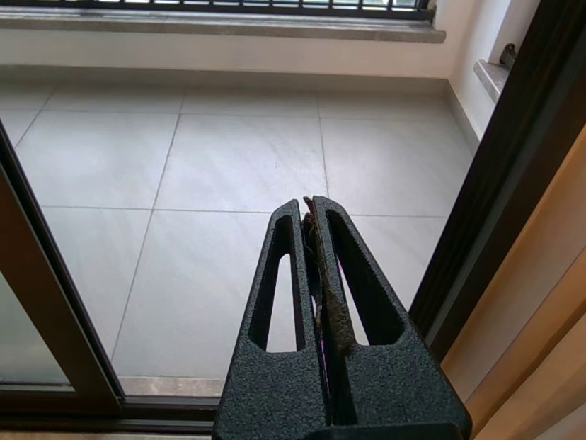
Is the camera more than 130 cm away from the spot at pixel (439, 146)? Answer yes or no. yes
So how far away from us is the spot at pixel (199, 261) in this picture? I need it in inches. 54.5
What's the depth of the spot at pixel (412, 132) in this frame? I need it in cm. 187.4
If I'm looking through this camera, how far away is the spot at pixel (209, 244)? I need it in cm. 142.7
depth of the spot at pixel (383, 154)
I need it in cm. 176.9
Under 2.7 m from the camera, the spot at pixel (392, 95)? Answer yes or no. yes
